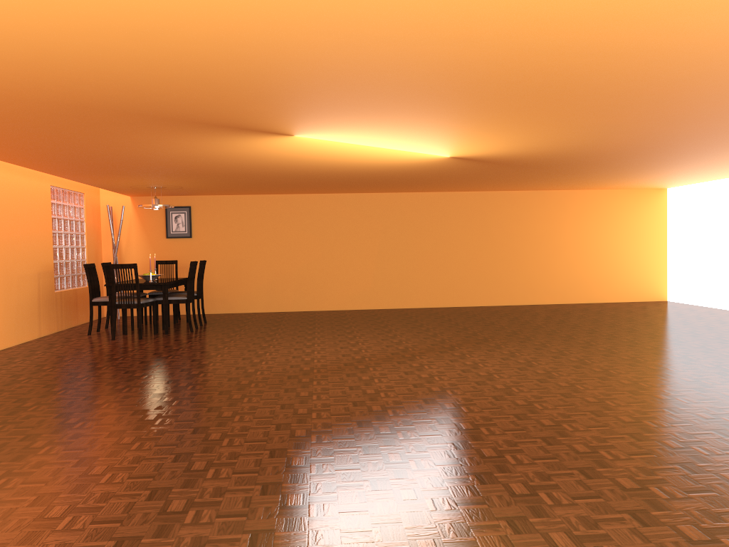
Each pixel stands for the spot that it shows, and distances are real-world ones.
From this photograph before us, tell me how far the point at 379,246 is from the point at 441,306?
129cm

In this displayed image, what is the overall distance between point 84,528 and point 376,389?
2221 mm

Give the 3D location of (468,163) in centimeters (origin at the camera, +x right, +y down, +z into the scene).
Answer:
(101, -107, 616)

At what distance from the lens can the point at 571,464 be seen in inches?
103

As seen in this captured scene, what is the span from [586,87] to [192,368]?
3.45 m

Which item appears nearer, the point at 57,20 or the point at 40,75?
the point at 57,20

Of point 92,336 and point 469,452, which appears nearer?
point 469,452

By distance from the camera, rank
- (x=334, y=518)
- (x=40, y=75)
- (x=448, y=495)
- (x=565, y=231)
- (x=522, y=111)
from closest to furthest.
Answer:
(x=334, y=518), (x=448, y=495), (x=40, y=75), (x=522, y=111), (x=565, y=231)

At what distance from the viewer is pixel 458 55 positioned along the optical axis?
2.65 meters

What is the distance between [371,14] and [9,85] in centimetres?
188

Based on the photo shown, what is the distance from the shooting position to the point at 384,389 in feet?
13.3

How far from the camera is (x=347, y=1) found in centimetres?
204

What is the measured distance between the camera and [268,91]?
3192 mm

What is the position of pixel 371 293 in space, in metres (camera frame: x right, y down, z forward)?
(0.10, 0.29, 9.33)

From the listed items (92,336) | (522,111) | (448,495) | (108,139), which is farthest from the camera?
(92,336)

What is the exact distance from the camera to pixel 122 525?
2.12 m

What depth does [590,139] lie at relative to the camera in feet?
16.1

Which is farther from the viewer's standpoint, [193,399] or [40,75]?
[193,399]

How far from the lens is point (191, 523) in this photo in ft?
6.97

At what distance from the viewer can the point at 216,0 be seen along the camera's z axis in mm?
2016

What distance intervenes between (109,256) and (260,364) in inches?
196

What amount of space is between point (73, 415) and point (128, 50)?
6.97 feet

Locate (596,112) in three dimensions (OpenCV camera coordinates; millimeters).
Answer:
(1424, -988, 3867)
